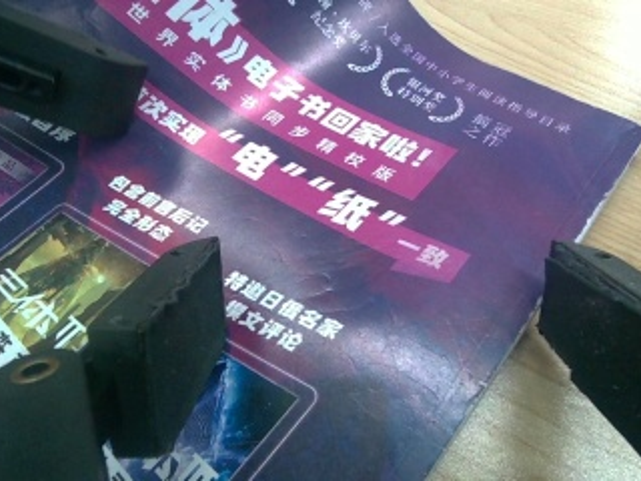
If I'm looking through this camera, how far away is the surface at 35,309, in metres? About 0.11 m.
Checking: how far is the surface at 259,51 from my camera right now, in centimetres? About 15 cm.
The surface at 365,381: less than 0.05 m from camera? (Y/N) N.
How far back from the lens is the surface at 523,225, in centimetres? About 11 cm.
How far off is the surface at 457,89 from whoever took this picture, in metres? About 0.14 m.
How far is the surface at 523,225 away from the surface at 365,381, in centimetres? About 6 cm.
